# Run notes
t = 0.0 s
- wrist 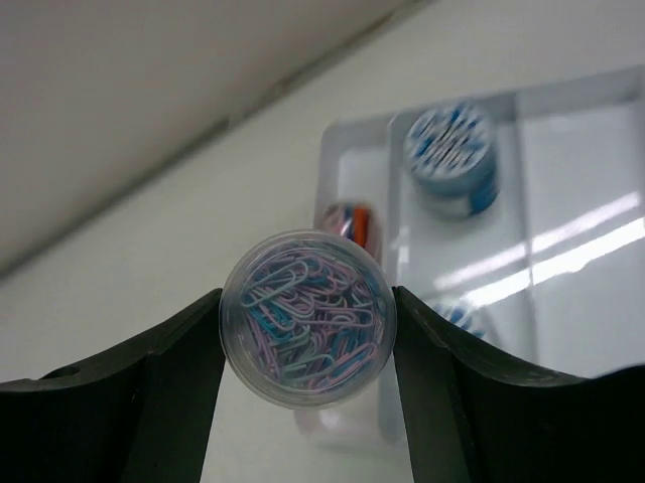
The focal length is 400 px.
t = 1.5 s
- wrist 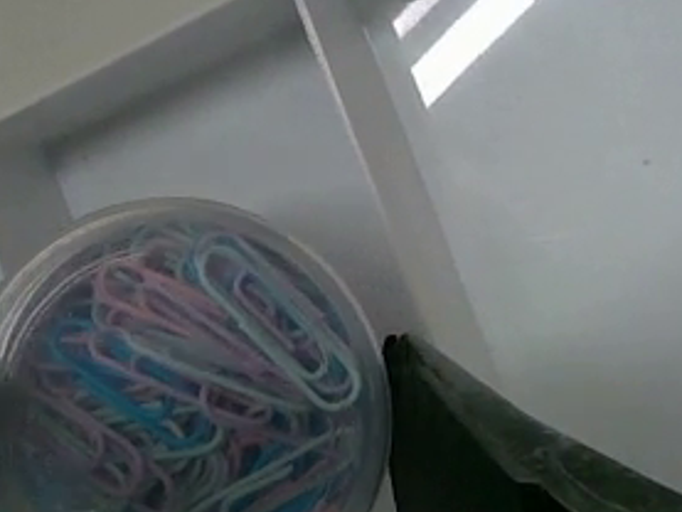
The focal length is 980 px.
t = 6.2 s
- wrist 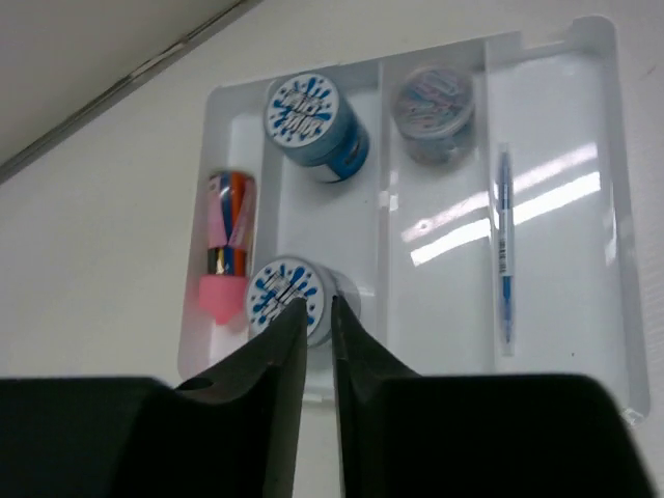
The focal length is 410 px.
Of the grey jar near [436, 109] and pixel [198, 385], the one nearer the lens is pixel [198, 385].
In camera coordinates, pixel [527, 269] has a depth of 0.29 m.
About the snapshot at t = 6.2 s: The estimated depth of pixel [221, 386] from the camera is 0.07 m.
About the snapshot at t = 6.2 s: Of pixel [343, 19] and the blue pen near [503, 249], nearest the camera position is the blue pen near [503, 249].
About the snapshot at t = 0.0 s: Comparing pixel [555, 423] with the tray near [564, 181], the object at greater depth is the tray near [564, 181].
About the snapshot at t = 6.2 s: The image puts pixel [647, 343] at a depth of 0.25 m.
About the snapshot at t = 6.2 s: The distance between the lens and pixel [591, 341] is 0.26 m.
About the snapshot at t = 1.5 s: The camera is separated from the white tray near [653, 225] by 0.19 m.
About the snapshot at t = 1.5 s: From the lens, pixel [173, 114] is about 0.21 m away.
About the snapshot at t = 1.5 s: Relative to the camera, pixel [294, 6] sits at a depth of 0.18 m.
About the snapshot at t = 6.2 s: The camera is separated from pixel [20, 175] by 0.54 m.
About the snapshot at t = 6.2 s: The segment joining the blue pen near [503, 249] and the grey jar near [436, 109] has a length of 0.11 m.
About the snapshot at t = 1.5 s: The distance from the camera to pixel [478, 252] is 0.20 m.
